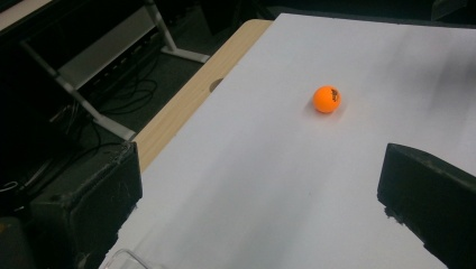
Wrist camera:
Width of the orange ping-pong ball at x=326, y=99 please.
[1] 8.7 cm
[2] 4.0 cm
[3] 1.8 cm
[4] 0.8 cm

2

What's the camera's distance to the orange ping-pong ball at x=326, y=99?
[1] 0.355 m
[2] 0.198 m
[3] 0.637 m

1

